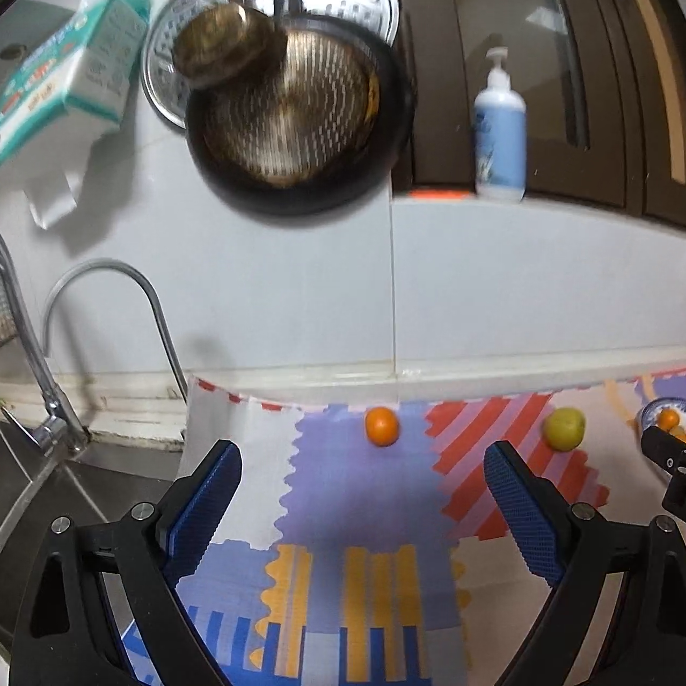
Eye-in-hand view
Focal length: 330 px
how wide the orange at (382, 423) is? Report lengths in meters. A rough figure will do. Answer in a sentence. From the image, the width of the orange at (382, 423) is estimated at 0.04 m.
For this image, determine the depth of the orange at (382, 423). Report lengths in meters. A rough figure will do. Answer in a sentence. The distance from the camera to the orange at (382, 423) is 0.34 m.
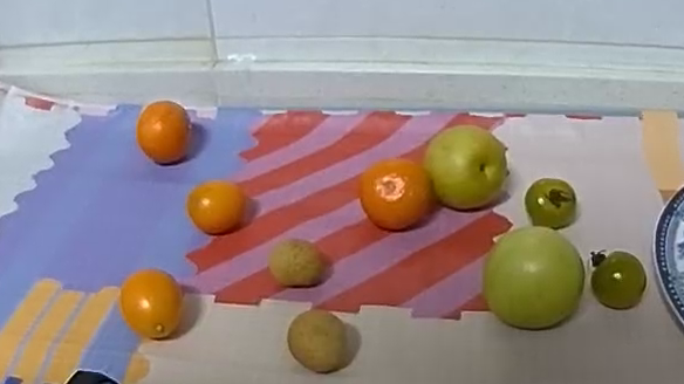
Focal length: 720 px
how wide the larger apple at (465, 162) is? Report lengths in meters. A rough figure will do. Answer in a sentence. From the image, the width of the larger apple at (465, 162) is estimated at 0.05 m.
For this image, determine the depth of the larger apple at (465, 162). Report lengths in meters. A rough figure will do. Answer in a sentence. The distance from the camera to the larger apple at (465, 162) is 0.41 m.
